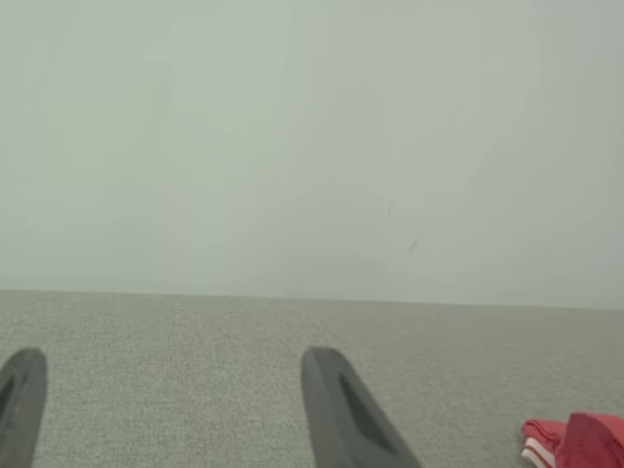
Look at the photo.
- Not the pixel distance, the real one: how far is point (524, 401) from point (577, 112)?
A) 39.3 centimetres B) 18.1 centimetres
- A)
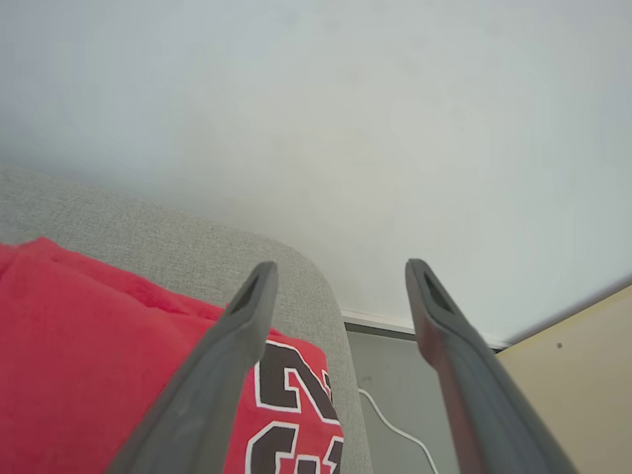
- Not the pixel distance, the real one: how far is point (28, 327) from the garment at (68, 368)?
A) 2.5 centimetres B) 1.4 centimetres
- A)
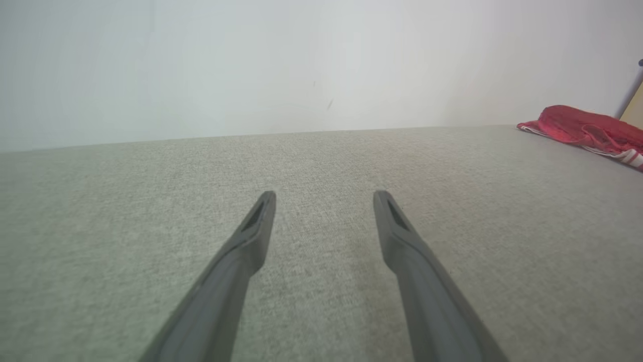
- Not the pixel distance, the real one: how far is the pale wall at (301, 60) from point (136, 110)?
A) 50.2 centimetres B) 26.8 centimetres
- B)
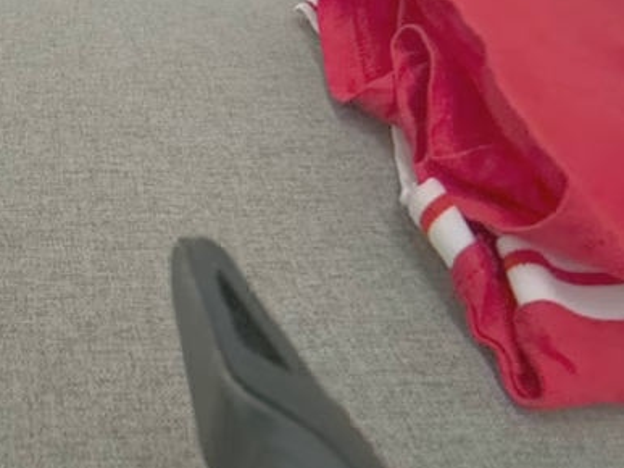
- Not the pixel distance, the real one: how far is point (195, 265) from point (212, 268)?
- 0.2 centimetres
